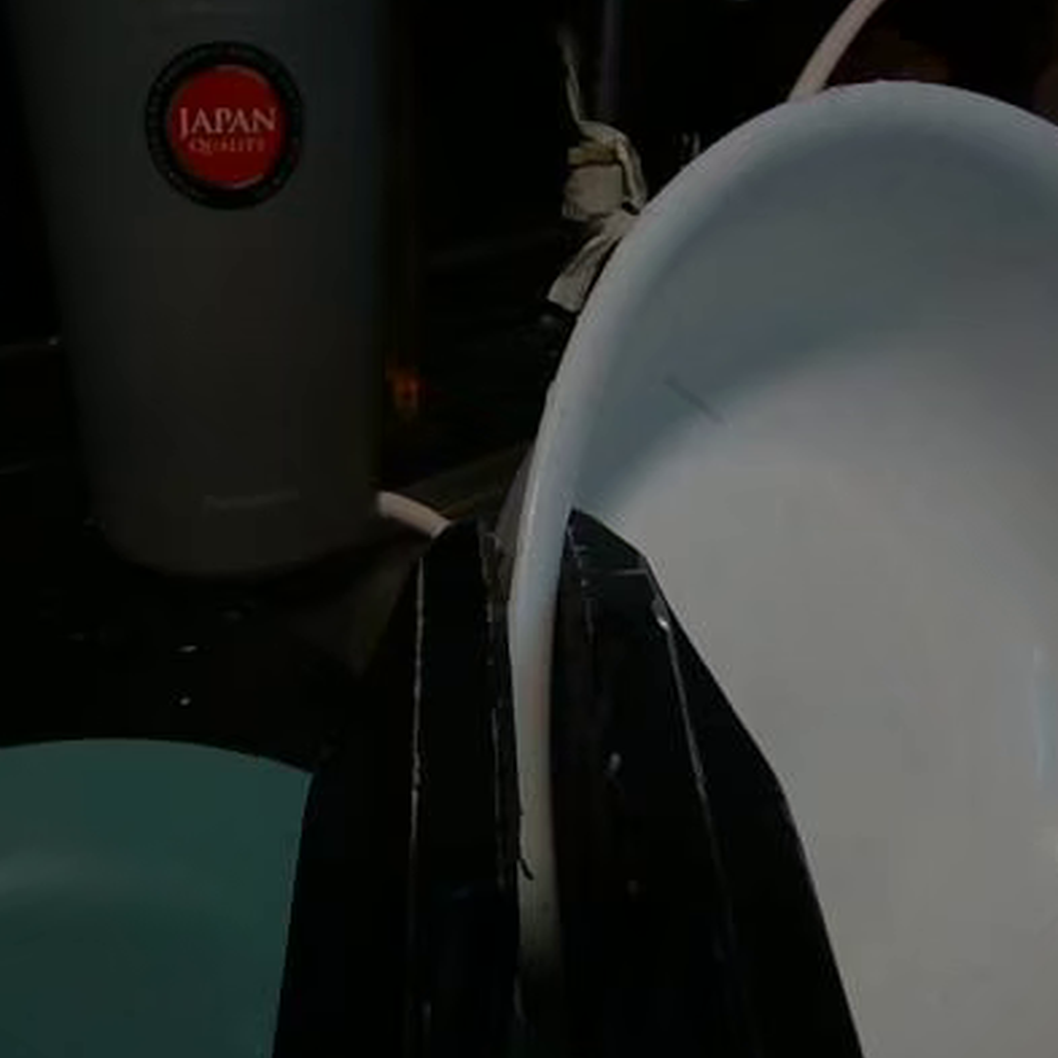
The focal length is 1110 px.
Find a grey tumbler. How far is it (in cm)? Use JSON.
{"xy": [203, 157], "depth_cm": 33.8}
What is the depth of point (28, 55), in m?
0.341
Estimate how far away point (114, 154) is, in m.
0.339
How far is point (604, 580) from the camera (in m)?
0.083
